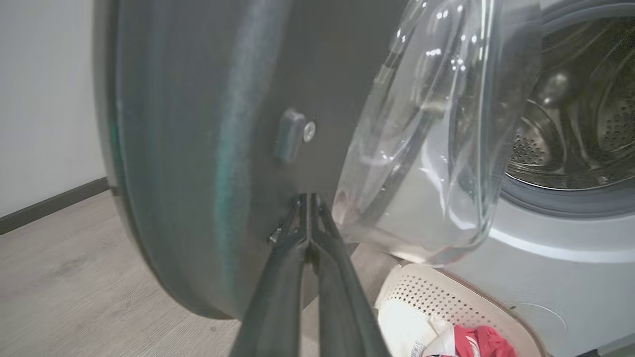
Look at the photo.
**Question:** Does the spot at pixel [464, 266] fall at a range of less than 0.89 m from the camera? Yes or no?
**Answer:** yes

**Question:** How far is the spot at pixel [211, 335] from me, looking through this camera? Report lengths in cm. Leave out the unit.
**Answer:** 50.7

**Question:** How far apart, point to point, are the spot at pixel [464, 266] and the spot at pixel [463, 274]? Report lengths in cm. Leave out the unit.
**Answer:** 2.9

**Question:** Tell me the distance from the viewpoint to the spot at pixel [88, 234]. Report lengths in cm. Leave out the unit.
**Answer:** 64.8

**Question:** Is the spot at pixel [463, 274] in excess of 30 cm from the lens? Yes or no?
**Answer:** yes

